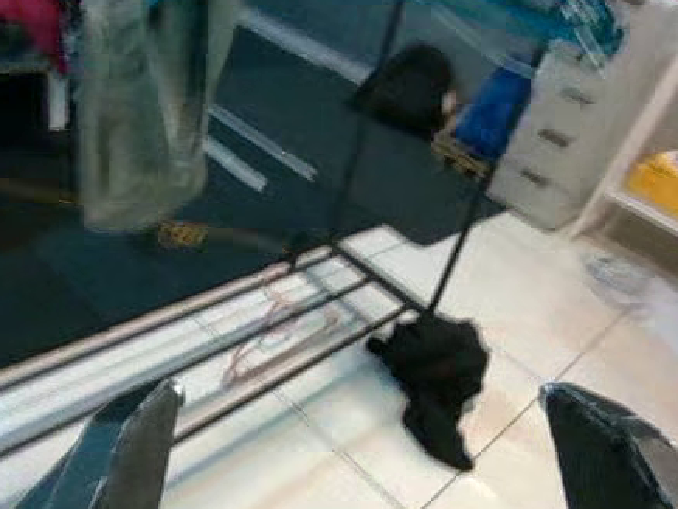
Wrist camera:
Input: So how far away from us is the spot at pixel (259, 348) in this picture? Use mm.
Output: 1275 mm
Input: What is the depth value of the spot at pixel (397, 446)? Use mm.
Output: 1181 mm
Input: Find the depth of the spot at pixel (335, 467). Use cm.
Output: 109.5 cm
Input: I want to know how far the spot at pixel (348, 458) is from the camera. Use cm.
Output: 112.0 cm
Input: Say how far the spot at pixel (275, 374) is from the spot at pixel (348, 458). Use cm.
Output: 22.0 cm
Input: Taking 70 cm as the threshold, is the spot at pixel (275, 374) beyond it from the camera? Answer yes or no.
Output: yes
